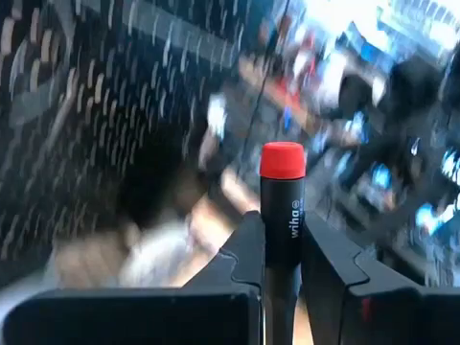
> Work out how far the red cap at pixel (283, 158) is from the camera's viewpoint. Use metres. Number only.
0.093
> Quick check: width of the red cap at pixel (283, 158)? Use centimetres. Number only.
1.3
